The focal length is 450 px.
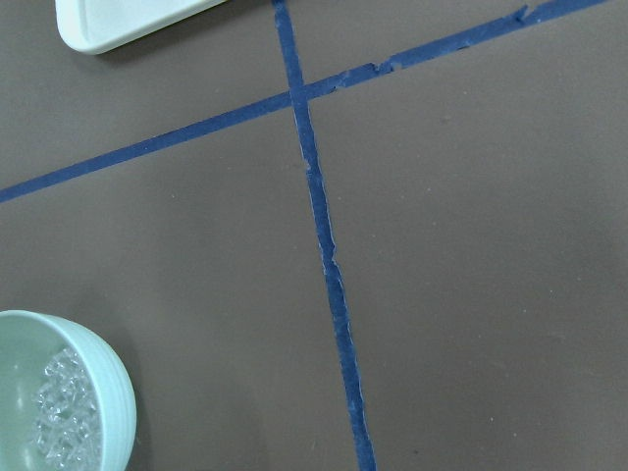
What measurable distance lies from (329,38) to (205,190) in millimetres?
123

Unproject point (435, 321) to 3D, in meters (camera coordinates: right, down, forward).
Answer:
(0.064, 0.047, 0.244)

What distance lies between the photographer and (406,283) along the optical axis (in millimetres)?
251

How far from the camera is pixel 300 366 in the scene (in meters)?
0.265

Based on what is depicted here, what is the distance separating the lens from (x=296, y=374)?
0.266m

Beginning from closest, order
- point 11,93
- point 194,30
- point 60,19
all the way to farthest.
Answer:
point 194,30 → point 60,19 → point 11,93

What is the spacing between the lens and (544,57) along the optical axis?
23.9 cm

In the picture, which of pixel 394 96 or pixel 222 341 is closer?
pixel 394 96

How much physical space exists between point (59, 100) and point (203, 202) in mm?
155

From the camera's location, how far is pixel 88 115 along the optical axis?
1.097 ft

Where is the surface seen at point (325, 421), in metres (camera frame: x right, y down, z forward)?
(0.006, 0.107, 0.258)

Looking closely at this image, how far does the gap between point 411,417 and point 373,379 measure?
0.091 ft

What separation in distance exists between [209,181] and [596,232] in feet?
0.731

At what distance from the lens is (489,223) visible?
0.787 feet

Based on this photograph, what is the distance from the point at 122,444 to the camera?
0.258m

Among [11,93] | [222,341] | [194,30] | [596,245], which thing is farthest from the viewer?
[11,93]

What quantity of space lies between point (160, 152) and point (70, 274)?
0.365 ft

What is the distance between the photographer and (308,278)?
0.269m

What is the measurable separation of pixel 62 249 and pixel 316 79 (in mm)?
220

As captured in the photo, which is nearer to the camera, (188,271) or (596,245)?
(596,245)

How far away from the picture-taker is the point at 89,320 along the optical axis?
317mm

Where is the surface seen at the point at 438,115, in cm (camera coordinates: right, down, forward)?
(6.9, -6.6, 25.3)

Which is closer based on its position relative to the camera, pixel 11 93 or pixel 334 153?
pixel 334 153
